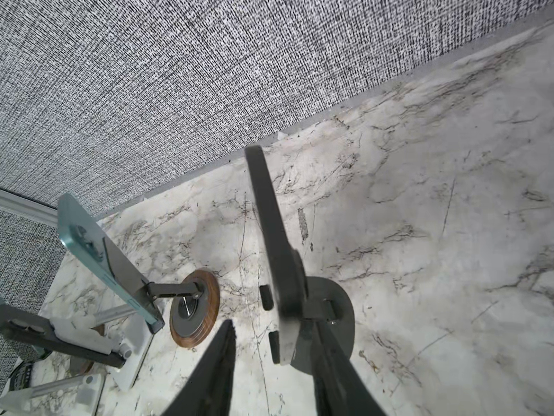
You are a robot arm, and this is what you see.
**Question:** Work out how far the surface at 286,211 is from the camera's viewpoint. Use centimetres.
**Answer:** Somewhere near 31.0 centimetres.

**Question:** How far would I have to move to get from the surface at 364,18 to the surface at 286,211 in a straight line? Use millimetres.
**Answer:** Around 237 millimetres.

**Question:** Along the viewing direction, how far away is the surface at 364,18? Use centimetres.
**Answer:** About 27.4 centimetres from the camera.

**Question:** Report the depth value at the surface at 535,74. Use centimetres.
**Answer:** The camera is 21.7 centimetres from the surface at 535,74.

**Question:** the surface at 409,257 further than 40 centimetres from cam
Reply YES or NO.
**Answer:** NO.

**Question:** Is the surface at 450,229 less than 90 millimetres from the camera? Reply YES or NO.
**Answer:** NO.

